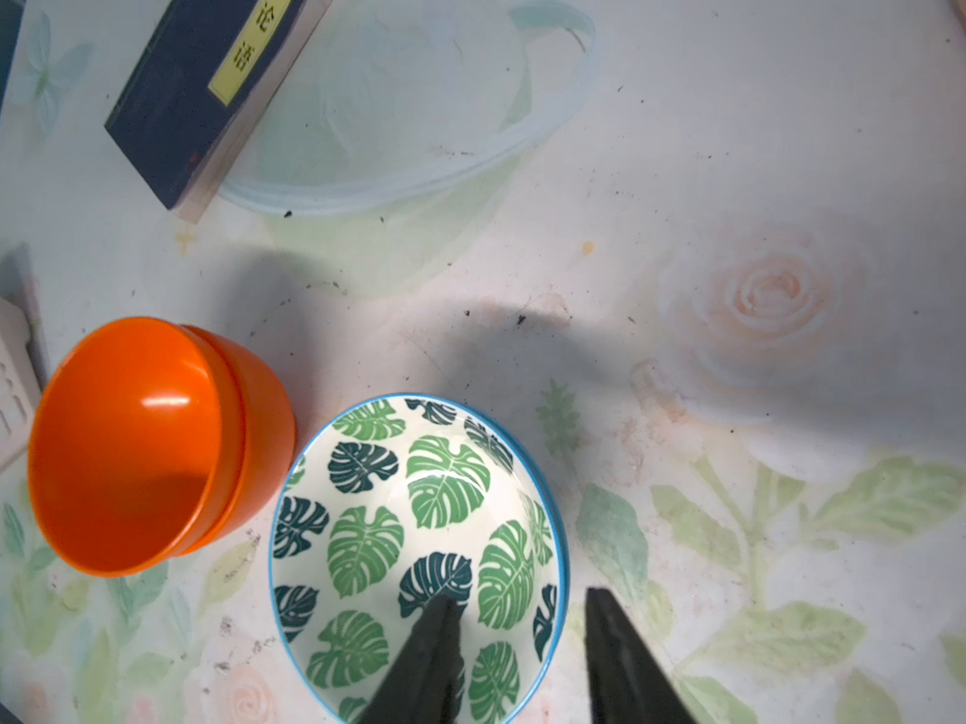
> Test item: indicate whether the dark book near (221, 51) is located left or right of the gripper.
Left
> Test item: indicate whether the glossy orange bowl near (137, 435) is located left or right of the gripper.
Left
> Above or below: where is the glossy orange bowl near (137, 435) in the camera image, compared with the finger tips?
Above
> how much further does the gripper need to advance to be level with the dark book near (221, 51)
~29.2 cm
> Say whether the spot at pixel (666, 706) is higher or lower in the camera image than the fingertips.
Lower
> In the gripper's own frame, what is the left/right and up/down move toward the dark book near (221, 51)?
Left by 21.1 cm and up by 14.9 cm
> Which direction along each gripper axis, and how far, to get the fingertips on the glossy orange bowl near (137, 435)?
Left by 21.5 cm, down by 4.6 cm and forward by 12.7 cm
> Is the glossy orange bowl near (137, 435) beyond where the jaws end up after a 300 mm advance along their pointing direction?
Nope
